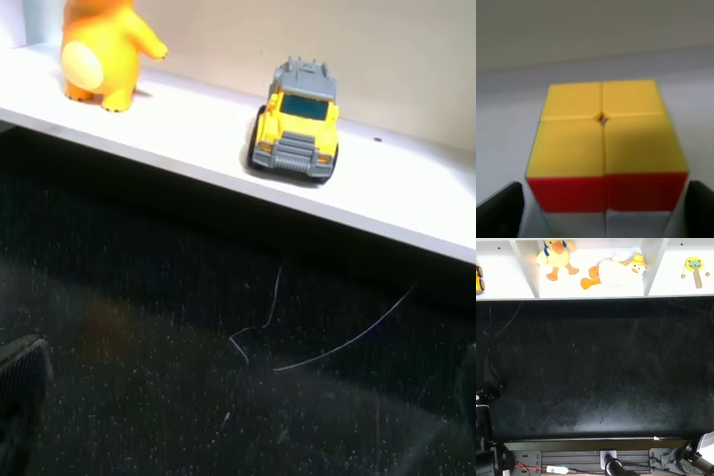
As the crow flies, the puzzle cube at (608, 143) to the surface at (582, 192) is 2.2 cm.
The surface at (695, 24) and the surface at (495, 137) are 22.5 cm apart.
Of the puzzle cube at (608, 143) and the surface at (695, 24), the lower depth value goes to the puzzle cube at (608, 143).
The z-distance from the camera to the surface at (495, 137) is 16.9 cm.
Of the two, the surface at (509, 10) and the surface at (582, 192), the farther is the surface at (509, 10).
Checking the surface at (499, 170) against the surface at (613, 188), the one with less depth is the surface at (613, 188).
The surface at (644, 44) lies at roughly 23.7 cm from the camera.
